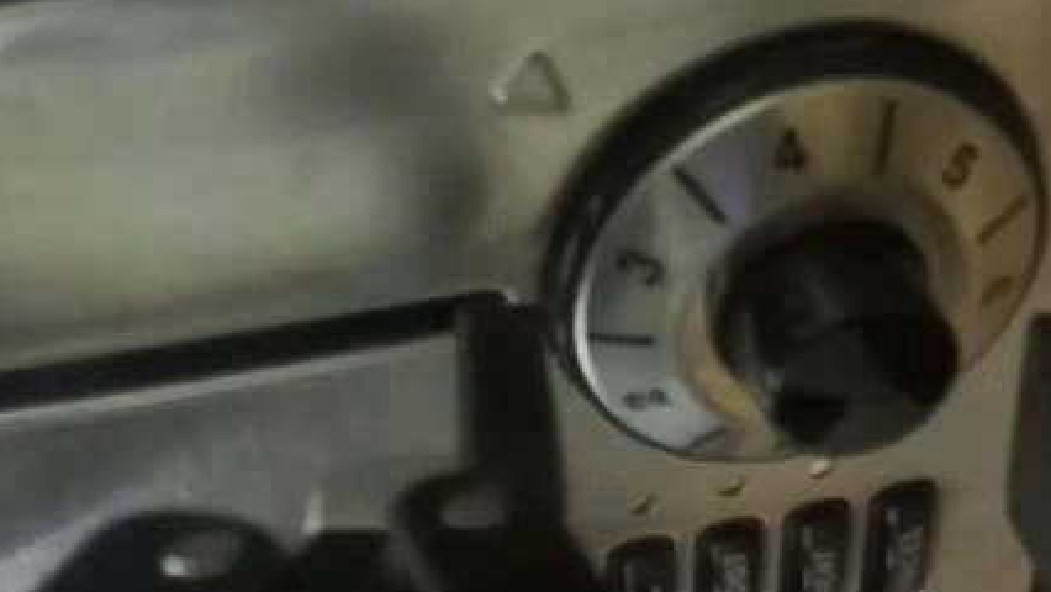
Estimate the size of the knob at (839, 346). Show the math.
Actual size ≈ 2.1 cm
Opposite edges: (792, 237), (882, 445)
Size in pixels = √((882 - 792)² + (445 - 237)²) = 227 px
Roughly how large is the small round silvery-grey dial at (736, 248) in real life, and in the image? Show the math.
Actual size ≈ 4.7 cm
Opposite edges: (553, 261), (1043, 227)
Size in pixels = √((1043 - 553)² + (261 - 227)²) = 491 px
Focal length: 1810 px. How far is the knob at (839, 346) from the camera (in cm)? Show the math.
Distance = focal length · actual size / size in pixels = 1810 · 2.1 / 227 = 16.7 cm
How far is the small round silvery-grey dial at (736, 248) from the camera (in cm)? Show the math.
Distance = focal length · actual size / size in pixels = 1810 · 4.7 / 491 = 17.3 cm
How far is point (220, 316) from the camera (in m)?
0.165
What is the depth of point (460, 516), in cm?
12.4
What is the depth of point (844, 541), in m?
0.201
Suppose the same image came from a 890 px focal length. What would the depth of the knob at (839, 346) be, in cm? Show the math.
Distance = focal length · actual size / size in pixels = 890 · 2.1 / 227 = 8.2 cm
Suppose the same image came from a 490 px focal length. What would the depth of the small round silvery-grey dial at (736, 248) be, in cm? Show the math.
Distance = focal length · actual size / size in pixels = 490 · 4.7 / 491 = 4.7 cm
